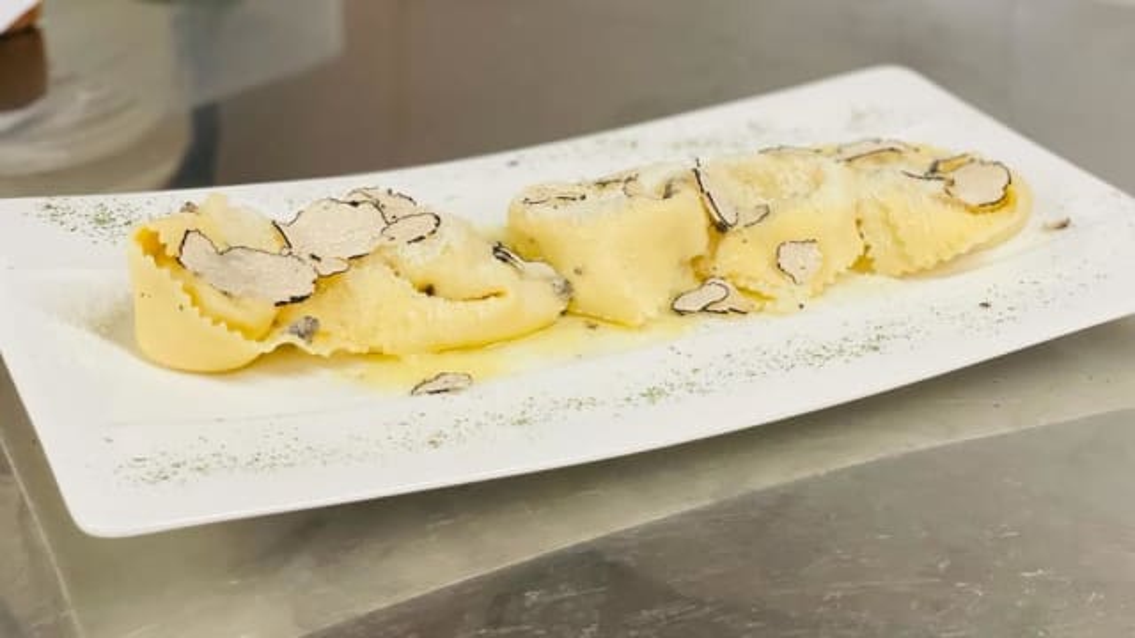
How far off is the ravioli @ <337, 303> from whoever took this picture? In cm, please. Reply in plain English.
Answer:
From where the picture was taken, the ravioli @ <337, 303> is about 59 centimeters away.
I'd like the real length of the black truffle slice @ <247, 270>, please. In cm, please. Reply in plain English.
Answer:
The estimated length of the black truffle slice @ <247, 270> is 3 centimeters.
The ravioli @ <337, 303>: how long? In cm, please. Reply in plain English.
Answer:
The maximum extent of the ravioli @ <337, 303> is roughly 10 centimeters.
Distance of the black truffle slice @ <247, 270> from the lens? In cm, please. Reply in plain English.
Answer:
The distance between the lens and the black truffle slice @ <247, 270> is 59 centimeters.
